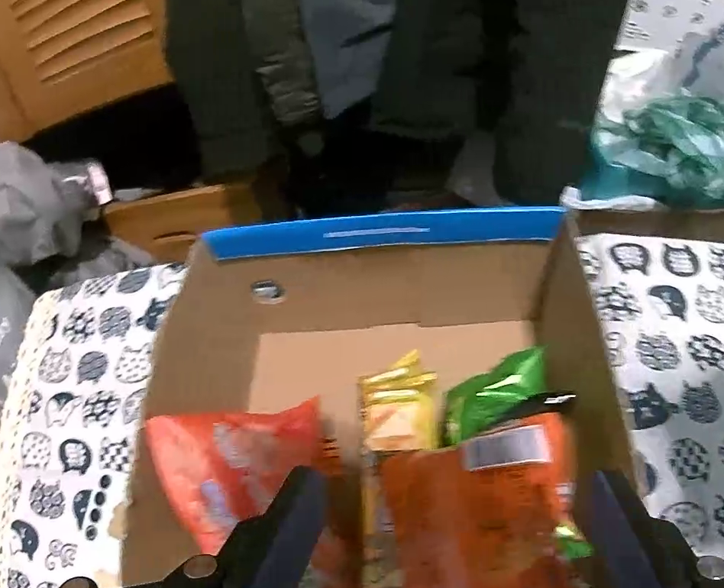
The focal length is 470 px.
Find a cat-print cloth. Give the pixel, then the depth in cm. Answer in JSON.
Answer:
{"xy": [710, 416], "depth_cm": 25.7}

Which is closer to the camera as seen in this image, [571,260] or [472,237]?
[571,260]

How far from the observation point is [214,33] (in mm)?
468

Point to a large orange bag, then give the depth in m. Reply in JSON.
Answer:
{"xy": [496, 546], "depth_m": 0.137}

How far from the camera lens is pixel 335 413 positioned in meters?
0.32

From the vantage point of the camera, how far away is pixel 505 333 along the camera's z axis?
33.1 centimetres

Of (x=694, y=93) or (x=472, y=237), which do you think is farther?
(x=694, y=93)

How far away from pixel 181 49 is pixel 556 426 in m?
0.56

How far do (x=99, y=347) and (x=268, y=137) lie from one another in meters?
0.32

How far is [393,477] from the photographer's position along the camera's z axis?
19.3 cm

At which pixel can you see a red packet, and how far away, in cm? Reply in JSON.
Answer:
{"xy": [229, 470], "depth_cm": 18.5}

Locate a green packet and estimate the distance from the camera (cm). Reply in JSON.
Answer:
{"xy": [496, 401], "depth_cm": 23.9}

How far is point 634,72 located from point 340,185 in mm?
500

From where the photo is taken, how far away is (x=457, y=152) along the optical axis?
70.7 cm

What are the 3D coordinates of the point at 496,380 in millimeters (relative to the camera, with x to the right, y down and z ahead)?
(76, 49, 253)

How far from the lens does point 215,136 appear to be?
563 millimetres

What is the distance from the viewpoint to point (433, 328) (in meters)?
0.34

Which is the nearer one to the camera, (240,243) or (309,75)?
(240,243)

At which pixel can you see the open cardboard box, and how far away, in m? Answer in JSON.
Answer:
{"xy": [374, 309], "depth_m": 0.336}

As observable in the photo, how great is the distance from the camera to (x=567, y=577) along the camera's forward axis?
14.1 cm

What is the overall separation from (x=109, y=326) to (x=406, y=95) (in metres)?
0.42

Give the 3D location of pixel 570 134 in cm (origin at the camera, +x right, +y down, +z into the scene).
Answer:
(19.8, -16.5, 41.3)
